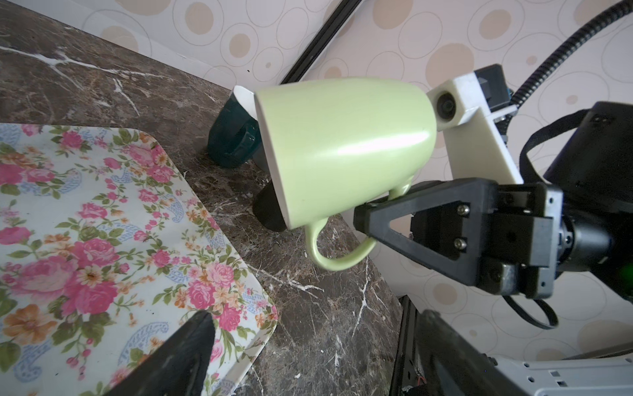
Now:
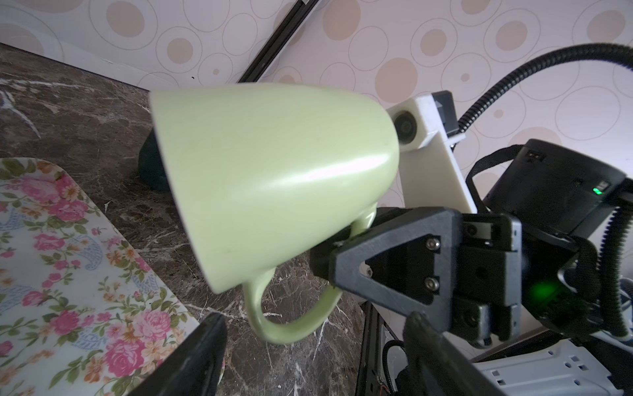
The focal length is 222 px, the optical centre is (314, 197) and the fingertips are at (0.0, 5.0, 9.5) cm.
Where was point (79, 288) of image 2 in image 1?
[168, 234]
